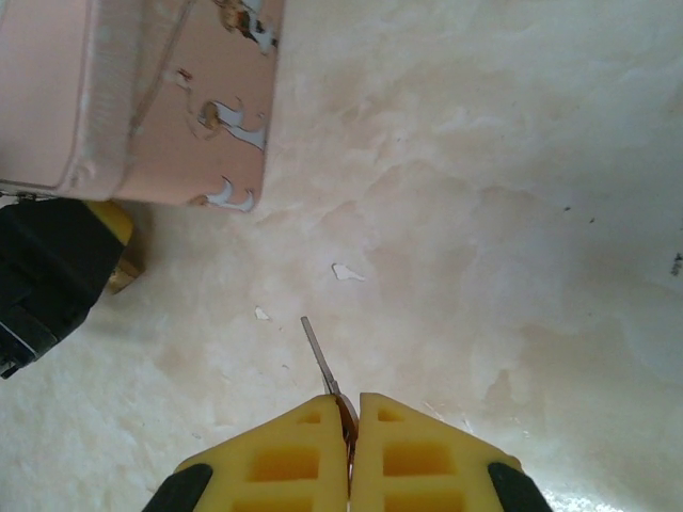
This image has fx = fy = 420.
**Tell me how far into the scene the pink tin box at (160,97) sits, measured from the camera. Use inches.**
roughly 6.2 inches

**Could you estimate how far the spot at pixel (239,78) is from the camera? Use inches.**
roughly 7.4 inches

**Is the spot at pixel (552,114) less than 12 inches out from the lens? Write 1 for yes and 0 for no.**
1

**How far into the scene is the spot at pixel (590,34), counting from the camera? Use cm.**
roughly 13.2 centimeters

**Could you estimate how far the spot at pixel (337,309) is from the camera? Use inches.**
roughly 7.2 inches

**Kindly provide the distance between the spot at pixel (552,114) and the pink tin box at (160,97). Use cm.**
roughly 14.0 centimeters

